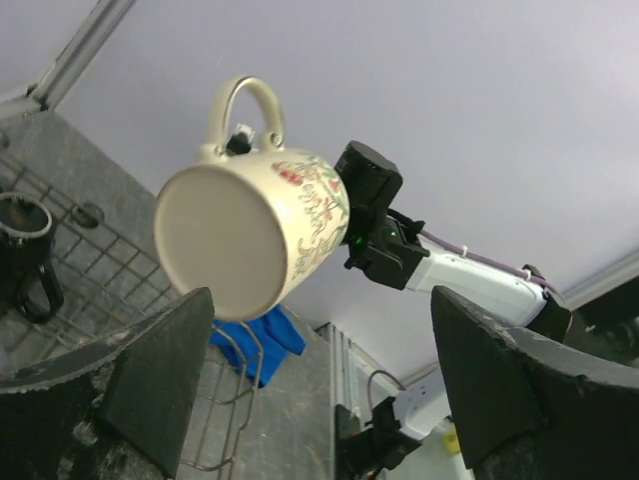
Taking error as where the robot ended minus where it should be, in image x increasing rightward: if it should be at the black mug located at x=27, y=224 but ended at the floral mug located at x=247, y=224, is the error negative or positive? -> Positive.
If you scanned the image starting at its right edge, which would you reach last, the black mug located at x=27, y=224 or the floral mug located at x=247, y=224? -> The black mug.
